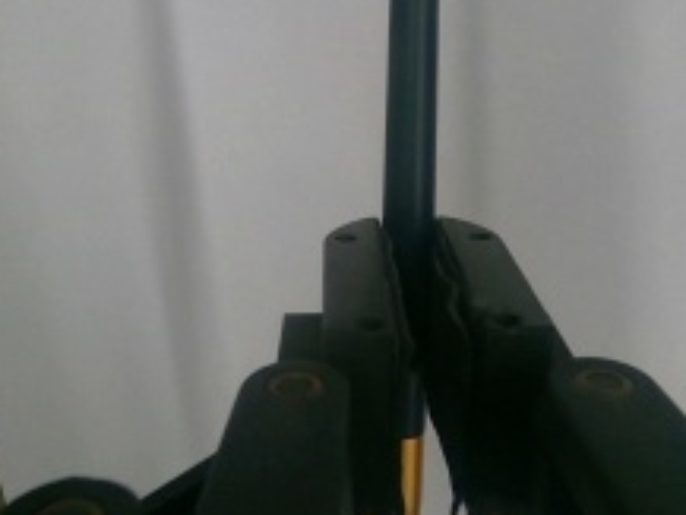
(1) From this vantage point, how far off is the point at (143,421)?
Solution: Depth: 205 millimeters.
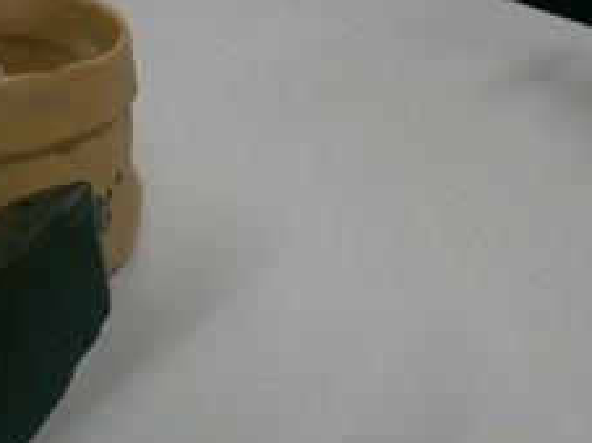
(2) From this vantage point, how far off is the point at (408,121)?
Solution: Depth: 323 millimeters.
